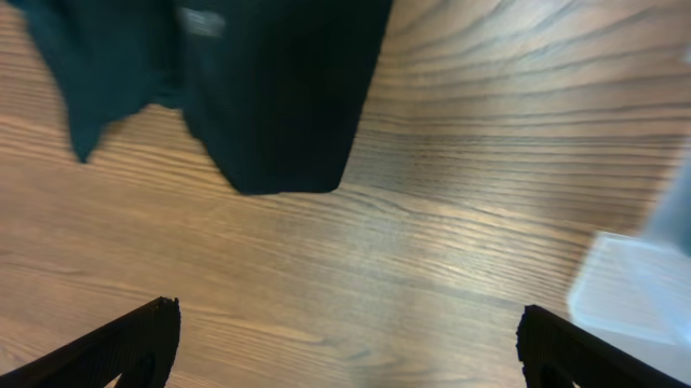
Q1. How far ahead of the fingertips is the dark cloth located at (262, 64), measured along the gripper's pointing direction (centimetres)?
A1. Roughly 12.2 cm ahead of the tips.

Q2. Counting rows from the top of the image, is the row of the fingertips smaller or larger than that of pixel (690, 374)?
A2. The row number is smaller for the fingertips.

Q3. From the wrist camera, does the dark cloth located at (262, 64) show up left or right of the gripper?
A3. I'd say left.

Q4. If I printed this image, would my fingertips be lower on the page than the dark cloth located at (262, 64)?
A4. Yes.

